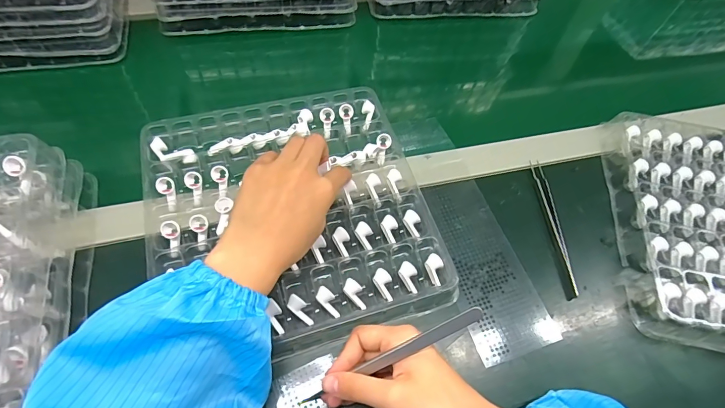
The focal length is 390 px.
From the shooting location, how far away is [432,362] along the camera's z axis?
0.264 meters

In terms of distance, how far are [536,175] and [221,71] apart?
1.511 feet

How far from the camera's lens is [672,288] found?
349mm

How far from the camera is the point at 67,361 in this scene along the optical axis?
211 millimetres

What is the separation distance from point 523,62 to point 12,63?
1002mm

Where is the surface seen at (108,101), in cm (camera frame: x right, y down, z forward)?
(-34.9, -14.1, 53.7)

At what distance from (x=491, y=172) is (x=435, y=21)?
0.294 metres

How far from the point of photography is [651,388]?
0.335 m

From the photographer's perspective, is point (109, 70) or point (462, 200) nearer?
point (462, 200)

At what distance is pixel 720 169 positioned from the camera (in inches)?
17.56

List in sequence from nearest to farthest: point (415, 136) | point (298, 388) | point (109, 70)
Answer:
point (298, 388) → point (109, 70) → point (415, 136)

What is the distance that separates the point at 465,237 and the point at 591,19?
70.8 cm

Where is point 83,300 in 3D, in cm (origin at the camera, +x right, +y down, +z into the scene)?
(-23.3, 8.0, 32.6)

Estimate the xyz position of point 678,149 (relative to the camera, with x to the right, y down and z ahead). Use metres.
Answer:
(0.365, -0.063, 0.451)

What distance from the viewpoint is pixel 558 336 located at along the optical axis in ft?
1.145

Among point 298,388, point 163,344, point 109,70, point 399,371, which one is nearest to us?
point 163,344

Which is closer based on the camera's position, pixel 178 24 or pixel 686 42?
pixel 178 24

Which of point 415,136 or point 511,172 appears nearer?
point 511,172

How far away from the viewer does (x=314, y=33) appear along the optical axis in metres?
0.555

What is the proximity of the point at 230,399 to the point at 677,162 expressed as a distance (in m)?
0.522

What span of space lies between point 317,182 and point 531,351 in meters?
0.236

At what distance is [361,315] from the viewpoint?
0.325 meters

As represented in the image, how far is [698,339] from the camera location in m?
0.354
